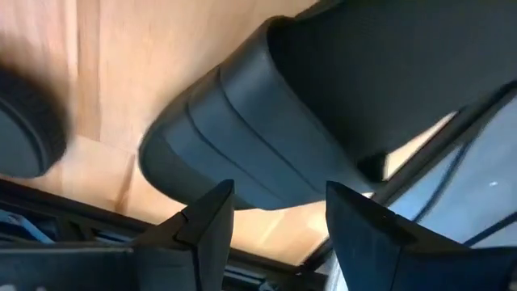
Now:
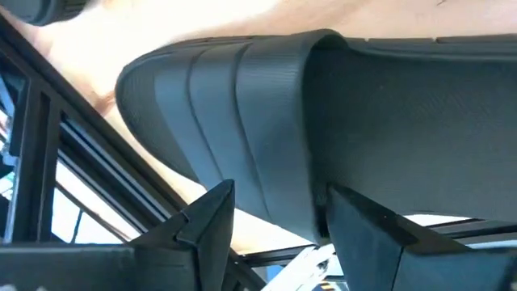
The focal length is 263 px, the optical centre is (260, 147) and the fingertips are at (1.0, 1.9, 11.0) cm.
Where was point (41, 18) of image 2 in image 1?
[44, 169]
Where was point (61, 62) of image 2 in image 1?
[75, 193]
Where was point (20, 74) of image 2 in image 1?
[49, 218]
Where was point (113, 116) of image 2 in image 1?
[133, 208]
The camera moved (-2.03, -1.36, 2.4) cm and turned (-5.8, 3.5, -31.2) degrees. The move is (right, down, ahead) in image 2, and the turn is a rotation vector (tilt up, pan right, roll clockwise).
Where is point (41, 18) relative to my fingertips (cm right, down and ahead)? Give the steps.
In image 1: (44, 169)
Lens distortion: small
Corrected for the turn = (44, 169) rotated by (5.8, -3.5, 31.2) degrees = (41, 16)
Disparity in y = 16 - 18 = -2 px, too small to triangulate
Depth ≈ 14.5 cm
Right of the camera ≈ -12.3 cm
Down from the camera ≈ -7.2 cm
From the fingertips = (right, down, depth) - fingertips = (-12.3, -7.2, 14.5) - (1.0, 1.9, 11.0) = (-13.3, -9.1, 3.5) cm
If I closed now, would that point be between the fingertips? no
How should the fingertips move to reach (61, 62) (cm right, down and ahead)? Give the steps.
In image 1: (75, 193)
Lens distortion: small
Corrected for the turn = (75, 193) rotated by (5.8, -3.5, 31.2) degrees = (59, 57)
Disparity in y = 57 - 62 = -5 px, too small to triangulate
Depth ≈ 20.1 cm
Right of the camera ≈ -15.5 cm
Down from the camera ≈ -6.6 cm
From the fingertips = (right, down, depth) - fingertips = (-15.5, -6.6, 20.1) - (1.0, 1.9, 11.0) = (-16.5, -8.5, 9.1) cm
If I closed now, would that point be between the fingertips? no
